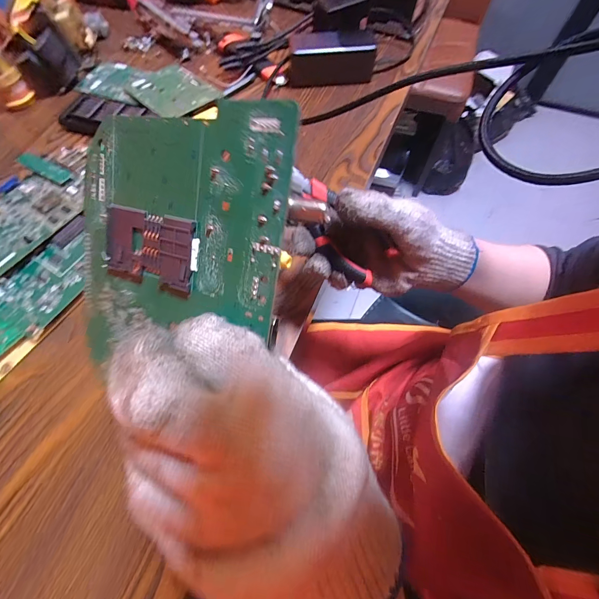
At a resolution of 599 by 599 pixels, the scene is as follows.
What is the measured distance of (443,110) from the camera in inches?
38.26

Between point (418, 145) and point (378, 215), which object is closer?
point (378, 215)

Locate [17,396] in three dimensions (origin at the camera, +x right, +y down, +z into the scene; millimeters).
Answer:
(-262, 90, 286)

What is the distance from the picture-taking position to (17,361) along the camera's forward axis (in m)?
0.297

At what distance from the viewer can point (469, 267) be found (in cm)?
27.4

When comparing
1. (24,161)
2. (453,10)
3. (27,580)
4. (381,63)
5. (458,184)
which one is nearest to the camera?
(27,580)

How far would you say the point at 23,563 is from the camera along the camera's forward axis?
23.0 cm

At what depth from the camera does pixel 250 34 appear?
0.516 m

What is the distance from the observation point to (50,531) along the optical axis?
239 millimetres

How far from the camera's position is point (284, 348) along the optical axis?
12.33 inches

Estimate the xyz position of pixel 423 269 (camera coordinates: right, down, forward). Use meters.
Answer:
(0.107, -0.026, 0.264)

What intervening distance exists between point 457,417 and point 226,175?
30.6cm

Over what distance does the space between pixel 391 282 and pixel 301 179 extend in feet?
0.391

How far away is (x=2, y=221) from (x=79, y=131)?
177 millimetres

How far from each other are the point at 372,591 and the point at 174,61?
0.681m

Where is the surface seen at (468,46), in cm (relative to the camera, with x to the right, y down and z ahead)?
(56.1, -83.9, 102.1)

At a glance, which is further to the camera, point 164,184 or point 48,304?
point 48,304

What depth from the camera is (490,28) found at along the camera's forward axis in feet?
3.873

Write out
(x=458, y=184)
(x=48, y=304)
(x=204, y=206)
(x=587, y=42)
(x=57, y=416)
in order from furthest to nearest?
(x=458, y=184), (x=48, y=304), (x=57, y=416), (x=587, y=42), (x=204, y=206)

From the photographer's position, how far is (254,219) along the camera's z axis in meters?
0.120

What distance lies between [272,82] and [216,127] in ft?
1.493

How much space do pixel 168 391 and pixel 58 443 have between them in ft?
0.858
